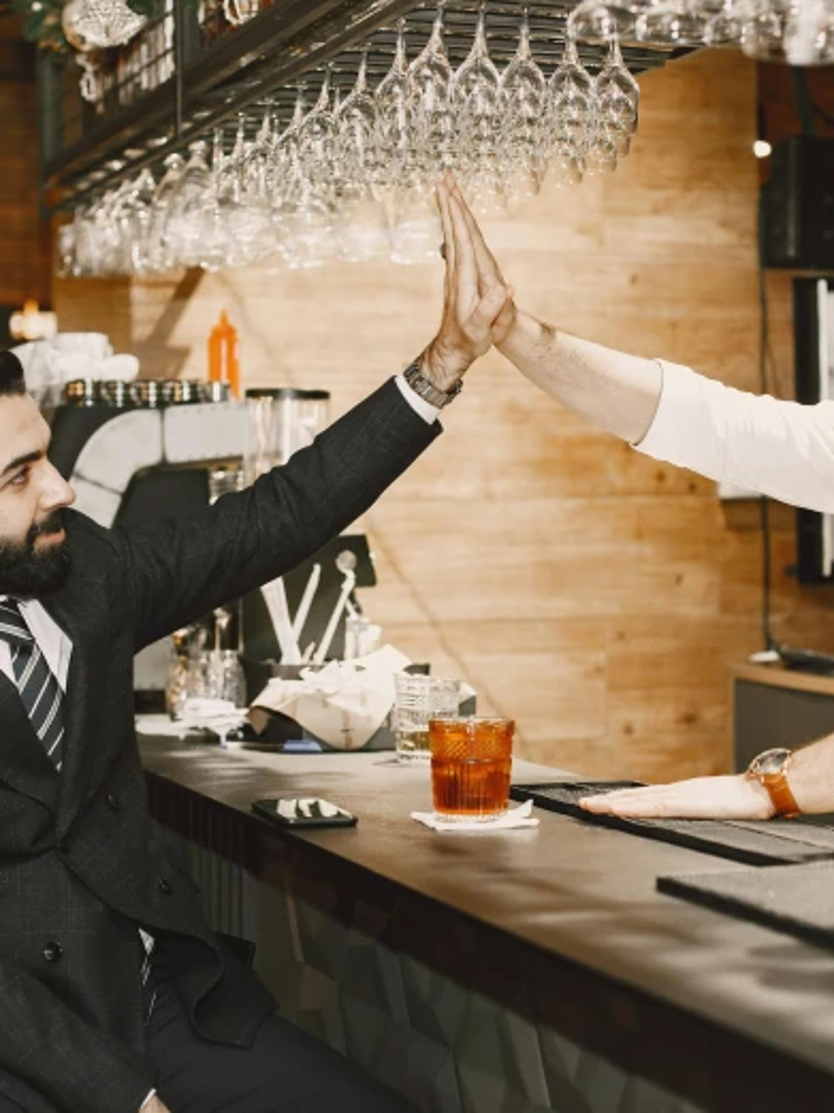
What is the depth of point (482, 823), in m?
2.424
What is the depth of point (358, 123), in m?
2.904
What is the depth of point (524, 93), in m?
2.812
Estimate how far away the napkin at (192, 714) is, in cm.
361.5
